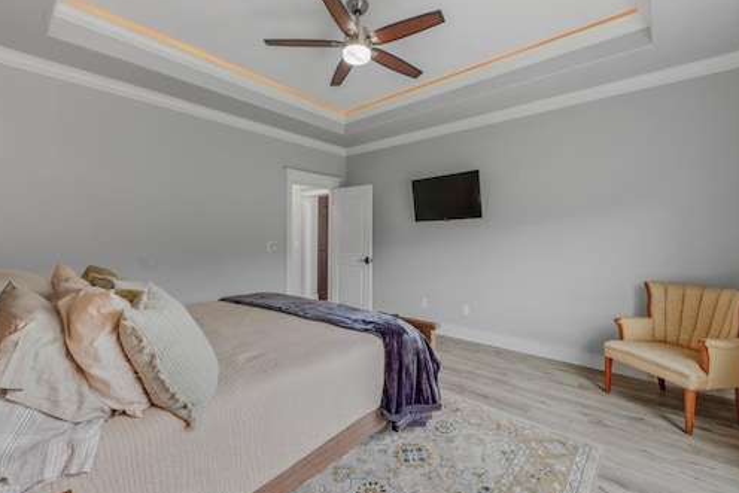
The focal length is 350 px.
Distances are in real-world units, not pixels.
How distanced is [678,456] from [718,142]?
2.26 meters

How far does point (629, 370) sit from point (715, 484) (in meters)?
1.40

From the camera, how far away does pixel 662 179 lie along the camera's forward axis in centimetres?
286

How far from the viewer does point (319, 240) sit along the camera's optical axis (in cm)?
676

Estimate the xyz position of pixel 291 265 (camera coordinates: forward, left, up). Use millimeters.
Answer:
(4674, 1025, -245)

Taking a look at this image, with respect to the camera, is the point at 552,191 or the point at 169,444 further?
the point at 552,191

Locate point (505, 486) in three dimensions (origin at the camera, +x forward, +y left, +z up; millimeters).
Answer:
(1747, -665, -1163)

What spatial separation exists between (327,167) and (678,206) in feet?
12.6

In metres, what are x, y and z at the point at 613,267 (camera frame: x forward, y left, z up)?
(3.11, -2.16, -0.18)

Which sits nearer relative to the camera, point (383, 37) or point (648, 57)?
point (383, 37)

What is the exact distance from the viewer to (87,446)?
1.03 meters

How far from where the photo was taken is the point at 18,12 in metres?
2.13

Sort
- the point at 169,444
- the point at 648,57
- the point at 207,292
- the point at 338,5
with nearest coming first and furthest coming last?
the point at 169,444 → the point at 338,5 → the point at 648,57 → the point at 207,292

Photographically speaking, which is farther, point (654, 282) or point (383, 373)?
point (654, 282)

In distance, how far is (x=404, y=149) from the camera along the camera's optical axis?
14.9ft

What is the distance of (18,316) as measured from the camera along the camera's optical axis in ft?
3.49

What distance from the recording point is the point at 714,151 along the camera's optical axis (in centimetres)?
264

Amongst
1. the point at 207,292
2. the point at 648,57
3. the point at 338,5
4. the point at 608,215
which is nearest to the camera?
the point at 338,5

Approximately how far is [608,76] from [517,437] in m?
2.88

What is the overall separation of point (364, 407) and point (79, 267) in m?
2.65

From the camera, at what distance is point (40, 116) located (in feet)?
8.87

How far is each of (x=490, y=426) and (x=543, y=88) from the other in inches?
111

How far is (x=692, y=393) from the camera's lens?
216cm
